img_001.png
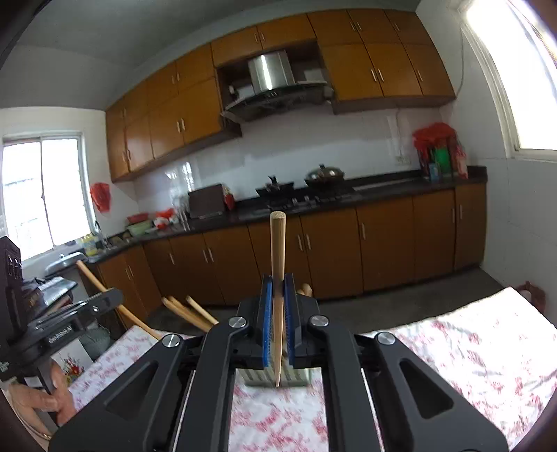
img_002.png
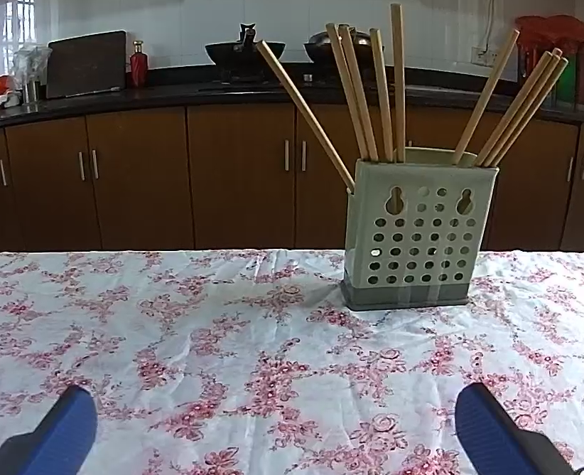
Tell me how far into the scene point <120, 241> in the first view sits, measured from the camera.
approx. 1.97 m
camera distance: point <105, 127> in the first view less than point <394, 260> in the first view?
no
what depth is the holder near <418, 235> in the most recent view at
approx. 0.39 m
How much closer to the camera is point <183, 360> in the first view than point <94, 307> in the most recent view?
0.34 m
